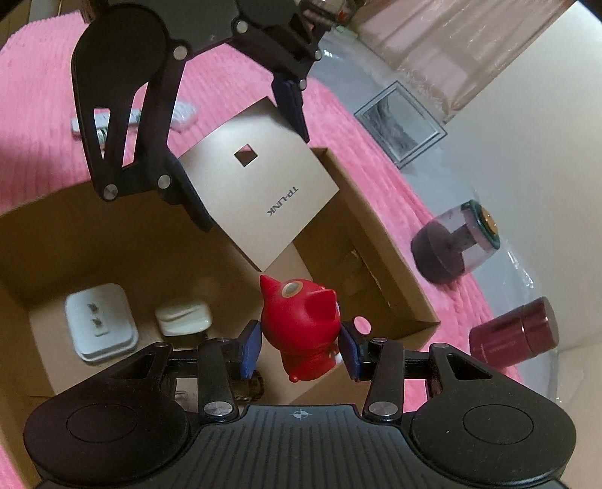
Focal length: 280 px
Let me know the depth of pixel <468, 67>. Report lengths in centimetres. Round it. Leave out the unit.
132
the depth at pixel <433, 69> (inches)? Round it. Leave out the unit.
59
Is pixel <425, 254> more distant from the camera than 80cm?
No
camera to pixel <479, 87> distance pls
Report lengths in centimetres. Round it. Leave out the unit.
130
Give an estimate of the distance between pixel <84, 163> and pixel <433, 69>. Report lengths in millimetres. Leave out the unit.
2123
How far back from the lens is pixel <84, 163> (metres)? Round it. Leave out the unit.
0.25
